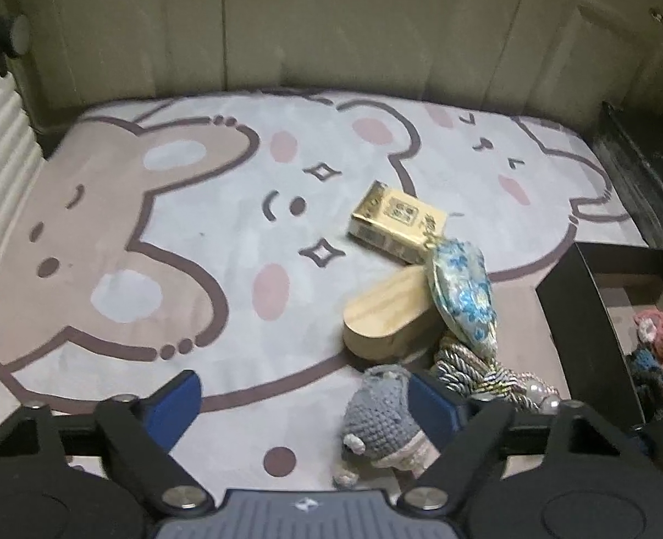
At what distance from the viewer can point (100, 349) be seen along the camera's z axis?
27.1cm

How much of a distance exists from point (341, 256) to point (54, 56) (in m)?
0.440

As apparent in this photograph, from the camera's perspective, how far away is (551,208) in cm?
43.0

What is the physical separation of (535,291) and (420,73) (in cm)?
31.6

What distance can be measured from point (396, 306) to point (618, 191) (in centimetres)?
45.2

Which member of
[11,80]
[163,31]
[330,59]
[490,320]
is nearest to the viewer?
[490,320]

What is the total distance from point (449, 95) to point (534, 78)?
0.136m

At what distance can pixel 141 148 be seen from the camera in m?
0.397

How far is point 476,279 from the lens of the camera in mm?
267

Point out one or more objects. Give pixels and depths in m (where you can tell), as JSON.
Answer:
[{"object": "cartoon mat", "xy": [197, 266], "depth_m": 0.322}, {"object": "pearl-tipped rope tassel", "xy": [488, 370]}, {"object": "blue patterned pouch", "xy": [463, 299], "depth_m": 0.255}, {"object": "wooden oval block", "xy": [389, 315], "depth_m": 0.279}, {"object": "grey crochet toy", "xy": [378, 414], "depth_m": 0.224}, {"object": "gold box", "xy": [397, 222], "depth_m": 0.339}]

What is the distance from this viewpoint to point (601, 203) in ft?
1.510

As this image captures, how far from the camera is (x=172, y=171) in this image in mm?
382

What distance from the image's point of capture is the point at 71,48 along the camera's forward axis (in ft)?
1.240

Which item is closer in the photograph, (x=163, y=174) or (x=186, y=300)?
(x=186, y=300)

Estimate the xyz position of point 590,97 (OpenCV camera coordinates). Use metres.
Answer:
(0.411, -0.271, 0.510)

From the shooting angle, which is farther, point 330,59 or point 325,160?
point 330,59

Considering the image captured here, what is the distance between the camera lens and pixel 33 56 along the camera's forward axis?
36.7cm

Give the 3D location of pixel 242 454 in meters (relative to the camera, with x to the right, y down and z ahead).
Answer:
(-0.056, 0.120, 0.243)
